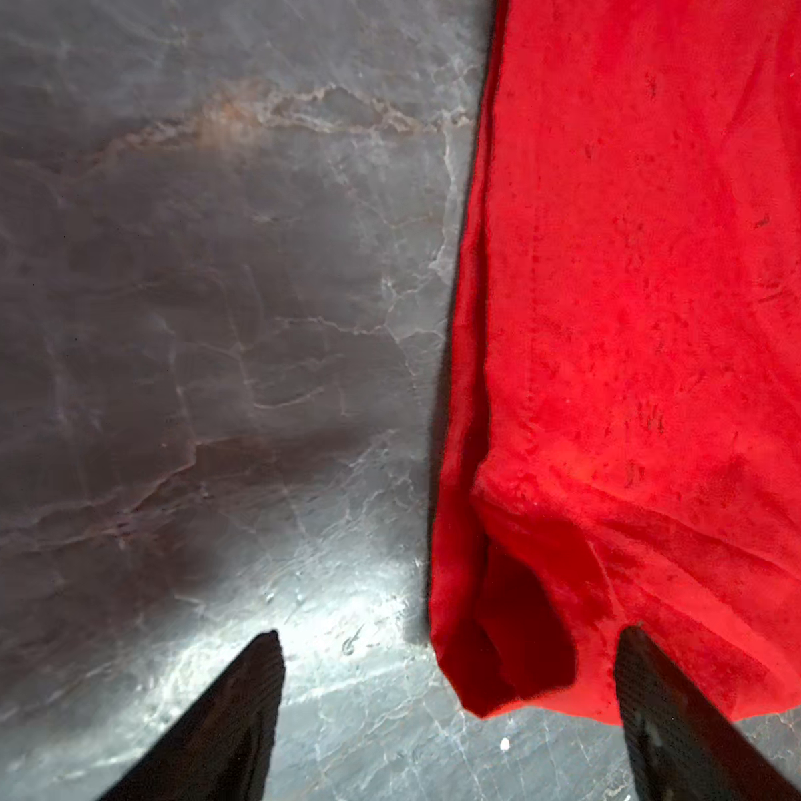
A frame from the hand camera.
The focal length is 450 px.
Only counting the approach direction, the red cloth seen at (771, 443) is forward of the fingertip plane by 5in.
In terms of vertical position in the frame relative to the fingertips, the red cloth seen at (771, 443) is further up.
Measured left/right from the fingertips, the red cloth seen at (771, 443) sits 7in to the right.
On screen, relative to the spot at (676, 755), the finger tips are higher.
